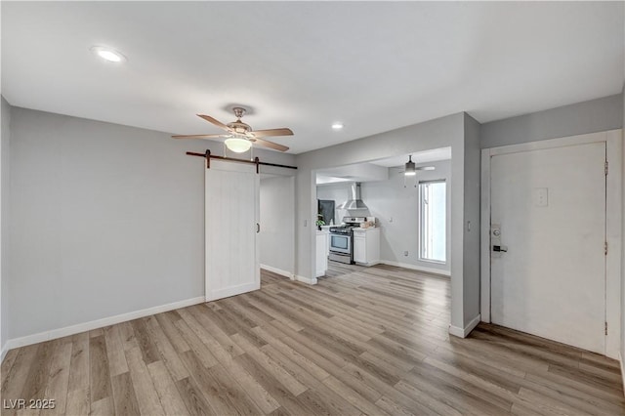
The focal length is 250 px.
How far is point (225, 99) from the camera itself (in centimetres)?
247

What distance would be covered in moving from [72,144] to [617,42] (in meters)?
5.07

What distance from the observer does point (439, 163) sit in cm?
557

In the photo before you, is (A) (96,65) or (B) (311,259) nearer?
(A) (96,65)

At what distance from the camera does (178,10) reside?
4.44 ft

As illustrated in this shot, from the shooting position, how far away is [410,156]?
16.4 ft

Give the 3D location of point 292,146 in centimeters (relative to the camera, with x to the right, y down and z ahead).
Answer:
(-36, -110, 446)

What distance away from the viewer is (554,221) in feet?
9.00

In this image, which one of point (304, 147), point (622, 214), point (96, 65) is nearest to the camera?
point (96, 65)

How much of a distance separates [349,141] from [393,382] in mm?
3272

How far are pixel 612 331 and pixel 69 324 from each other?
5816mm

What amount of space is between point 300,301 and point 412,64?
343 cm

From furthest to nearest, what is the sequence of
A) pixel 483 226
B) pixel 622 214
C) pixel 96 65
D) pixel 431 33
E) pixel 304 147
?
pixel 304 147 → pixel 483 226 → pixel 622 214 → pixel 96 65 → pixel 431 33

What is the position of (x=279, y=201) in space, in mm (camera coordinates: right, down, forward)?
(-729, -141, 5500)

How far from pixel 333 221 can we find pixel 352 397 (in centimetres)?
622

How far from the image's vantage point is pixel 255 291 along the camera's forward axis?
4.43 meters

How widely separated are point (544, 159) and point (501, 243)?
1.07m

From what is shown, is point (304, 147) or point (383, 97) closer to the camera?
point (383, 97)

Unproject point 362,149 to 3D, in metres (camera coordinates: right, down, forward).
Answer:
(0.79, -0.91, 3.88)

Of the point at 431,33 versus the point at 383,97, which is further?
the point at 383,97

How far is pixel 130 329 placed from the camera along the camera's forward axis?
3029 millimetres

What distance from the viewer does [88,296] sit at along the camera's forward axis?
3021 mm

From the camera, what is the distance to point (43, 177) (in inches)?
110
